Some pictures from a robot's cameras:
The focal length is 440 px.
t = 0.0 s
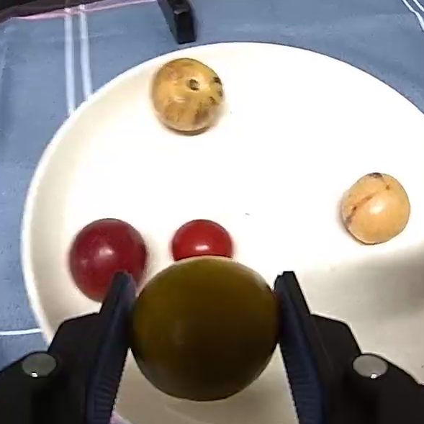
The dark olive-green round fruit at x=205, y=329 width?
0.036 metres
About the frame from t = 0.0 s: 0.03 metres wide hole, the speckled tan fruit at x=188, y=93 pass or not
no
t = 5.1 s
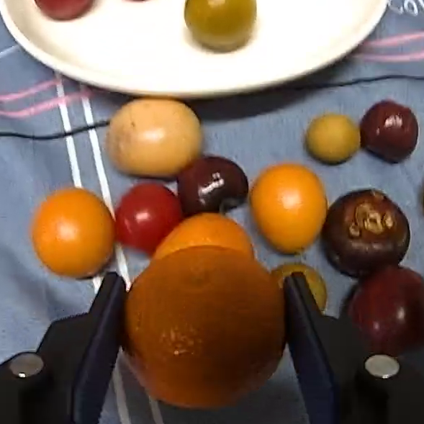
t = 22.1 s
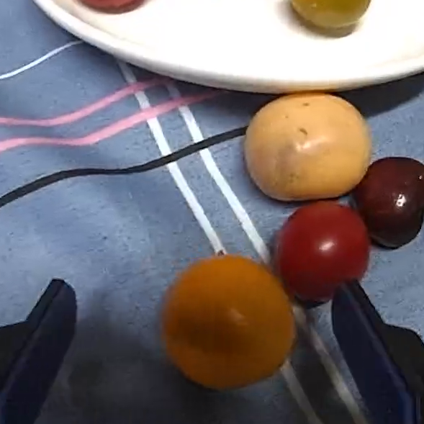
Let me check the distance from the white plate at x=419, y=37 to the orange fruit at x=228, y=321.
0.167 metres
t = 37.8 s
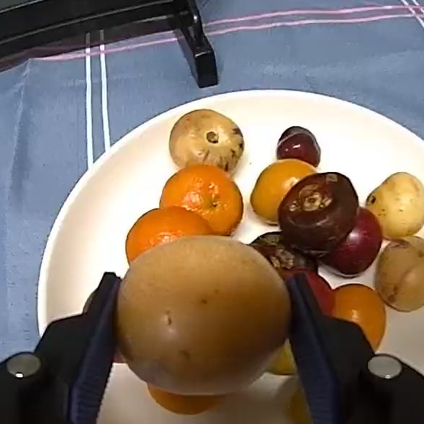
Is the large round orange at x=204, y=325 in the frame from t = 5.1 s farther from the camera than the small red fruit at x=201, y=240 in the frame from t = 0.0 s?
no
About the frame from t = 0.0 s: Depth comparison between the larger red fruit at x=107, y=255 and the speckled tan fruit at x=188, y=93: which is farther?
the speckled tan fruit
